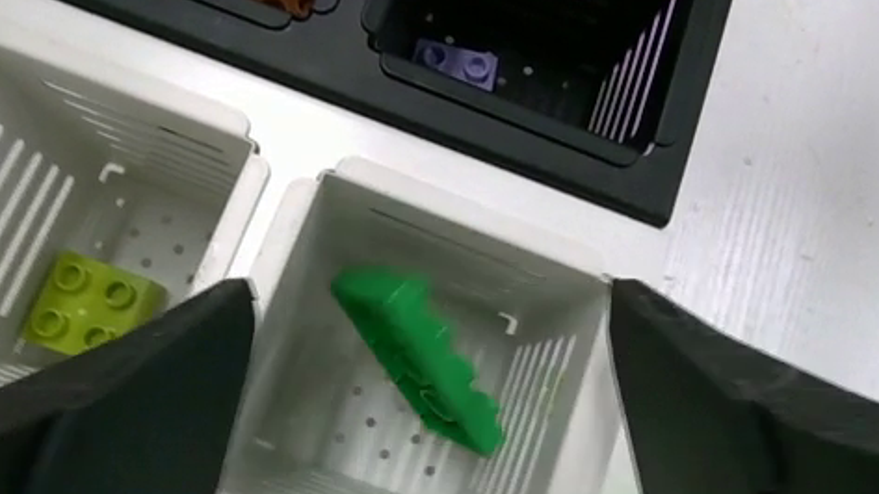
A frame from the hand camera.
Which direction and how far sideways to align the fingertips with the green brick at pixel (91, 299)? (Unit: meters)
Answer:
Around 0.11 m to the left.
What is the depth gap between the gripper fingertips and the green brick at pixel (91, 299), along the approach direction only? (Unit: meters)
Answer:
I'd say 0.05 m.
